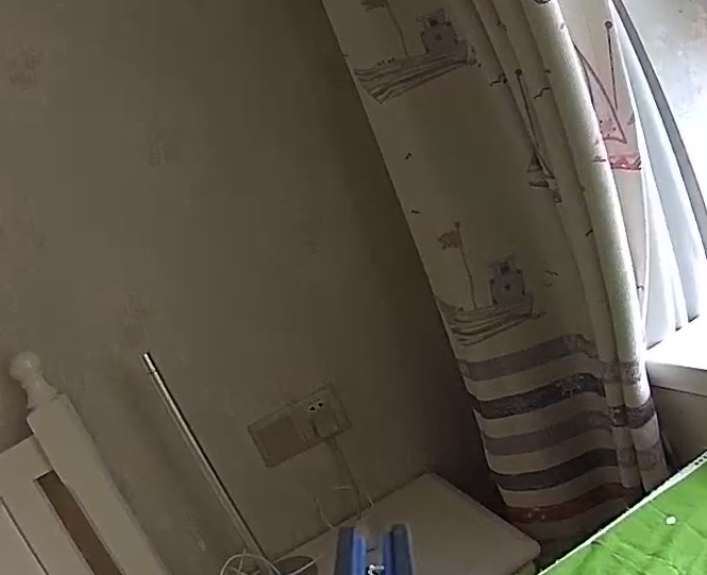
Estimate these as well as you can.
pixel (663,11) depth (mm): 801
pixel (521,574) depth (mm): 840
range to pixel (305,499) (mm): 1176
Distance (pixel (174,361), pixel (663,11)) (mm): 976
distance camera to pixel (390,489) (mm): 1219
pixel (602,475) depth from viewpoint (mm): 913
pixel (499,250) distance from lens (mm): 924
pixel (174,361) camera range (mm): 1128
